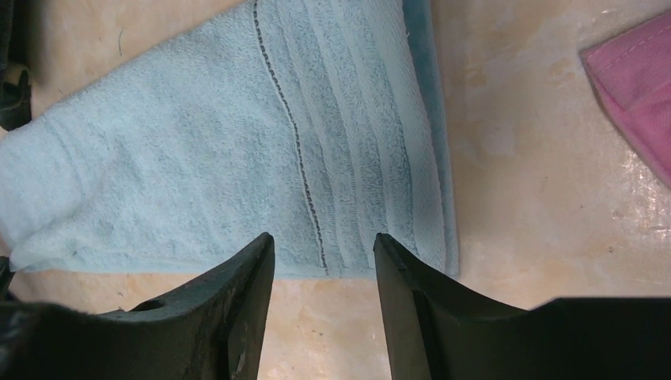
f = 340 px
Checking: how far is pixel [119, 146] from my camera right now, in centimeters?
25.3 cm
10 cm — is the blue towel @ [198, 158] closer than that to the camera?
No
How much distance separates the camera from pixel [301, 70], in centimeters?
16.1 cm
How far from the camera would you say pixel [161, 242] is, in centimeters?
26.4 cm
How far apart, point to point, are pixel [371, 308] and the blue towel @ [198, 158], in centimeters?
14.1 cm
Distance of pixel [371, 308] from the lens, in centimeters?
19.6 cm
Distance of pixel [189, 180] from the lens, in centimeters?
22.7 cm
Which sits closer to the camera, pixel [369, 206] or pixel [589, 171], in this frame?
Pixel [589, 171]
